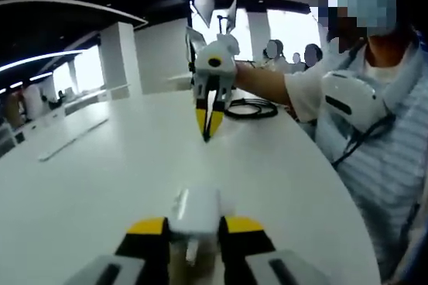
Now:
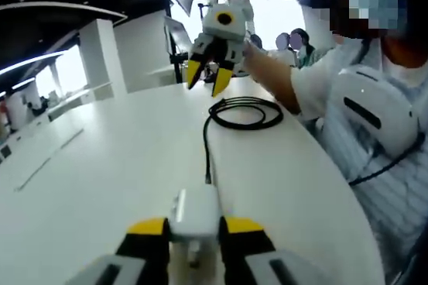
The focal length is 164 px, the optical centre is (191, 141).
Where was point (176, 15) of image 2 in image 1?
[197, 26]
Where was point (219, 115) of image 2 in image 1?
[229, 109]
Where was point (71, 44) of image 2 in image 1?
[91, 44]
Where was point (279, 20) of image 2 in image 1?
[296, 35]
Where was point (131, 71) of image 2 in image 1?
[148, 76]
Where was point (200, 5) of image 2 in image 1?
[219, 17]
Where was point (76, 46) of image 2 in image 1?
[96, 47]
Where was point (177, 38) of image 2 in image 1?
[197, 47]
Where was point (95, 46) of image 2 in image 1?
[115, 48]
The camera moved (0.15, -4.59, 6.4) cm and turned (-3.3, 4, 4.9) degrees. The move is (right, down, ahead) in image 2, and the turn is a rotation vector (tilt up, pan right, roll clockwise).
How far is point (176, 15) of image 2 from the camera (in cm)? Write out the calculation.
Match in image 1: (197, 26)
Lens distortion: too large to triangulate
Estimated depth ≈ 358.0 cm
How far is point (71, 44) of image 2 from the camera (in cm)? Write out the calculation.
Match in image 1: (91, 44)
Lens distortion: too large to triangulate
Estimated depth ≈ 376.4 cm
